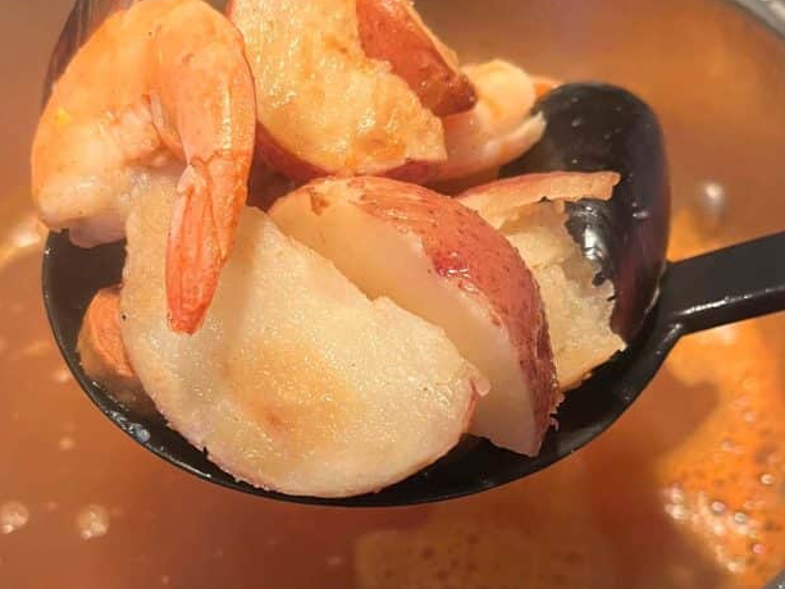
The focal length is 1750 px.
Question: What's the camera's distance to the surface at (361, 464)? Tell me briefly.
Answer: Close to 254 millimeters.

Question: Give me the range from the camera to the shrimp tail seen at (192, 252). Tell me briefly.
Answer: Roughly 245 millimeters.

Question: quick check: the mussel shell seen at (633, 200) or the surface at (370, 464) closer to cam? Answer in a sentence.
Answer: The surface at (370, 464) is closest.

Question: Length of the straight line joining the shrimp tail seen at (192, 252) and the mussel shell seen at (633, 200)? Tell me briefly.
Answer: Just about 85 millimeters.

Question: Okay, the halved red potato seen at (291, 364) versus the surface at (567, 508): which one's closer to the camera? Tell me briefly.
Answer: The halved red potato seen at (291, 364), it seems.

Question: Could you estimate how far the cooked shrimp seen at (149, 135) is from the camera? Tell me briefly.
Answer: Looks like 269 millimeters.

